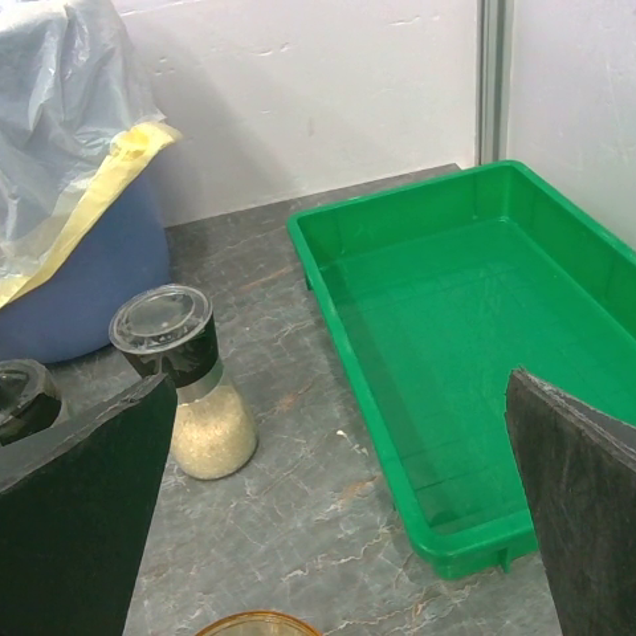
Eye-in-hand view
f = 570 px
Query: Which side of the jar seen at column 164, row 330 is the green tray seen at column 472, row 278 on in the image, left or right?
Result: right
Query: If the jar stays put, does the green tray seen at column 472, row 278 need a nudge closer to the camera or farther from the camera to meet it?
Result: closer
